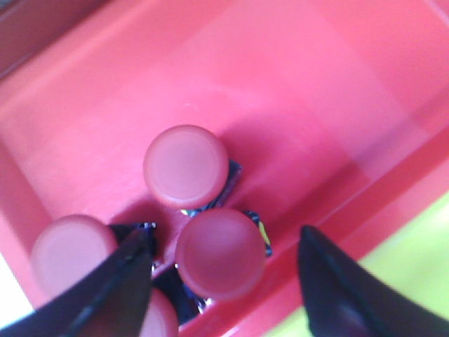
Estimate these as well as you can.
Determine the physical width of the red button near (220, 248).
35 mm.
